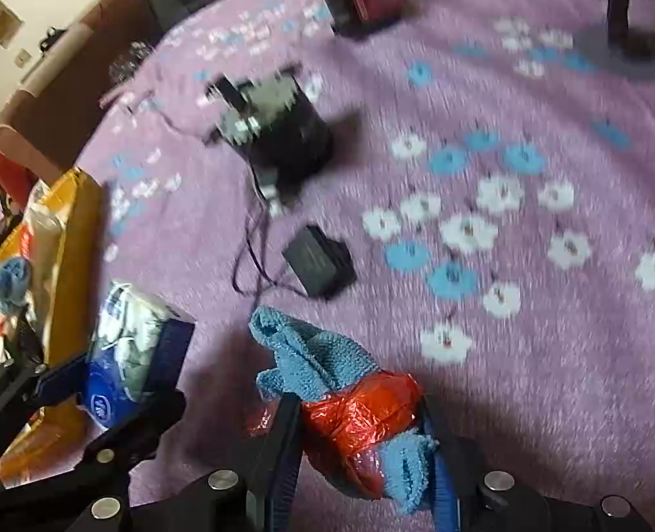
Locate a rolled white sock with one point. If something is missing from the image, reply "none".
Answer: none
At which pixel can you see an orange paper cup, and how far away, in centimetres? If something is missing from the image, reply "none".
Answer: none
